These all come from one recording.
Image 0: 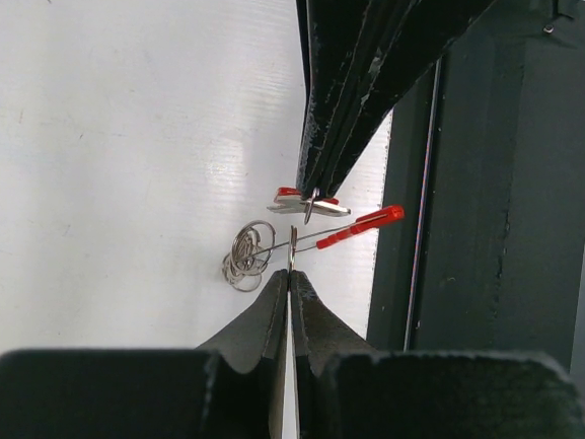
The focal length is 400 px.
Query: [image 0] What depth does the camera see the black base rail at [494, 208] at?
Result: 30.8 cm
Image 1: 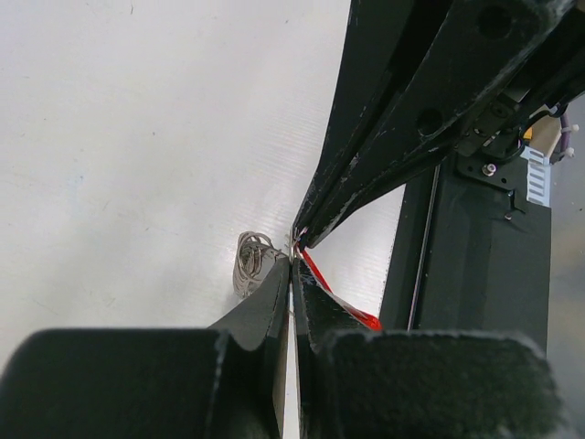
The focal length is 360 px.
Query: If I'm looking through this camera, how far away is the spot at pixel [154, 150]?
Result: 34.6 cm
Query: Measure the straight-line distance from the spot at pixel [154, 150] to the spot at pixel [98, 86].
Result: 9.4 cm
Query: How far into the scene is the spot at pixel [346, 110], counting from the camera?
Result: 12.6 cm
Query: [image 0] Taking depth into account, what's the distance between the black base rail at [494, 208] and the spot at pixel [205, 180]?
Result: 22.1 cm
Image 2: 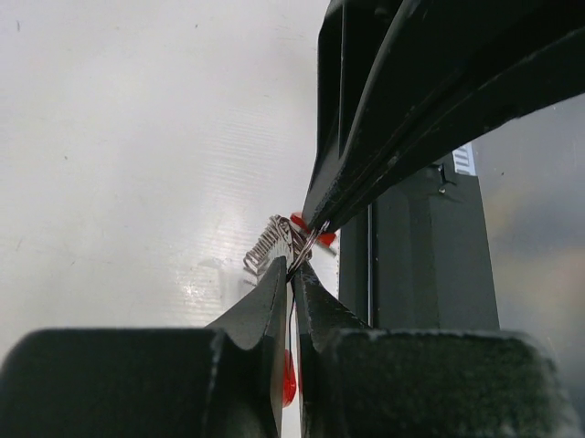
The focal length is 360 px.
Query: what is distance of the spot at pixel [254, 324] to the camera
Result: 8.1 cm
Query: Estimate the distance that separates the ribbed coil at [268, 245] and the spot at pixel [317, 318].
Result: 9.7 cm
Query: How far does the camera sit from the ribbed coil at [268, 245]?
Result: 17.9 cm
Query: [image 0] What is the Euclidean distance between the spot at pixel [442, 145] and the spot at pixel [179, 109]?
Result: 20.0 cm
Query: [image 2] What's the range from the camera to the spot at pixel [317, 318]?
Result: 8.4 cm
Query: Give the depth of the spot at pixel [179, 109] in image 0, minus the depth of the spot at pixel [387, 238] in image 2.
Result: -7.3 cm
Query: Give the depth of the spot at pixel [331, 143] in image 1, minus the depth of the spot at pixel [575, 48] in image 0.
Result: -18.4 cm
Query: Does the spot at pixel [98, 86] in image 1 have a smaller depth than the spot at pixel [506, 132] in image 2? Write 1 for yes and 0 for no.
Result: 1
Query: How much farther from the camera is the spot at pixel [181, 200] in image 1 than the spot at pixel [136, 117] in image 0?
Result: 4.6 cm
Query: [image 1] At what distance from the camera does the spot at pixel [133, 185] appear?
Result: 33.2 cm
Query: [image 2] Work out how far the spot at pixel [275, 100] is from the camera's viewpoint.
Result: 39.6 cm
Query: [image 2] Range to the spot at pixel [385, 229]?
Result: 36.9 cm
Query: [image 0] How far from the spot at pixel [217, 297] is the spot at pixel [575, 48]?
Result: 34.1 cm
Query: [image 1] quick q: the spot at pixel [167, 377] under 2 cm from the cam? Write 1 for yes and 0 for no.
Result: 0
